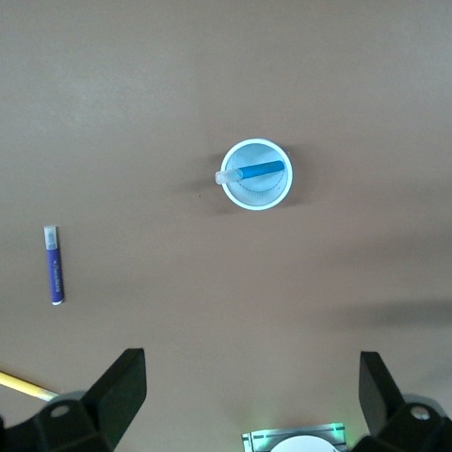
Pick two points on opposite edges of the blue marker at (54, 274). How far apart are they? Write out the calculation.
Physical size ≈ 13.1 cm
Edges: (50, 226), (58, 304)
Size in the image = sqrt((58 - 50)^2 + (304 - 226)^2) = 78 px
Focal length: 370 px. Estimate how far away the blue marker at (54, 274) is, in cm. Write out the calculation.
Distance from the camera = focal length * physical size / size in the image = 370 * 13.1 / 78 = 62.1 cm
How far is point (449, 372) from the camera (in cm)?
66.0
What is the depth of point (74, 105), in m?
0.520
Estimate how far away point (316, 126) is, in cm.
53.6
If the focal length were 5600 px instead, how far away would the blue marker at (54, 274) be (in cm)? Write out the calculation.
Distance from the camera = focal length * physical size / size in the image = 5600 * 13.1 / 78 = 940.5 cm
